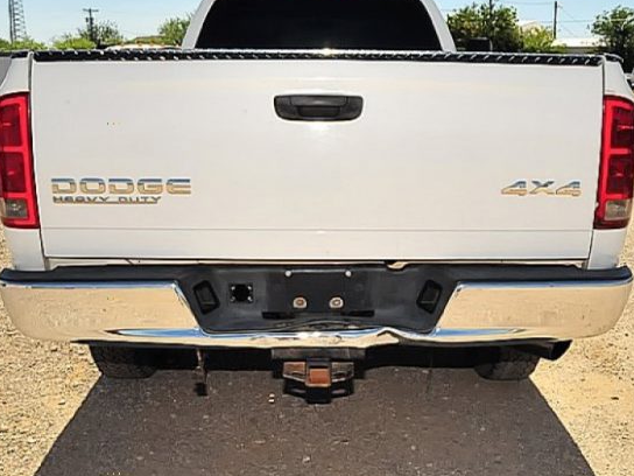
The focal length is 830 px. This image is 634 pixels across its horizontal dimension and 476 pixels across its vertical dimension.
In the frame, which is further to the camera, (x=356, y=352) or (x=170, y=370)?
(x=170, y=370)

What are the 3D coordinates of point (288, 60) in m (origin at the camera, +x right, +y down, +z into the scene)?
(-0.10, -0.65, 3.06)

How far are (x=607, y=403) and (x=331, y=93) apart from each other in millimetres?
2555

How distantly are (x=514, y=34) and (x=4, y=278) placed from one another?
6245 cm

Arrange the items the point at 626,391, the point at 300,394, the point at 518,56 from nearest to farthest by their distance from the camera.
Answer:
the point at 518,56 < the point at 300,394 < the point at 626,391

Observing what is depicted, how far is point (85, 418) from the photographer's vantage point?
4.33m

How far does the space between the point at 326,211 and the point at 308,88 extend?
18.1 inches

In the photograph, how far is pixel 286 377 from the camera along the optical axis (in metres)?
3.40

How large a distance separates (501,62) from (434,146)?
0.40 m

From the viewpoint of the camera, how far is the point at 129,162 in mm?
3075

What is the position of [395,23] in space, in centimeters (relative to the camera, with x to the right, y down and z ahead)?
(55, -148, 577)

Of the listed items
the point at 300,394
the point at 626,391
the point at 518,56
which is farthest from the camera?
the point at 626,391

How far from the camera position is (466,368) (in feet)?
15.5

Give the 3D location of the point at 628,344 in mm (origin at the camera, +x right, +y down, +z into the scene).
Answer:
(2053, 702, 5436)

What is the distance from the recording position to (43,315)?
3206mm

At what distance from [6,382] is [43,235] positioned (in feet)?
6.57

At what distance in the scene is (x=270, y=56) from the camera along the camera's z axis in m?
3.06

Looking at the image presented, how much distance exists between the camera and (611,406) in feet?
14.6

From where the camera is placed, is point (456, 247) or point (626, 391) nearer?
point (456, 247)

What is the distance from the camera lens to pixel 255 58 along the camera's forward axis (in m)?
3.06

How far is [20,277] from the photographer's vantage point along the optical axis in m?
3.21

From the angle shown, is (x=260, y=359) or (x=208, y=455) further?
(x=260, y=359)

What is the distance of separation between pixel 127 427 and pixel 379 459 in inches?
50.7
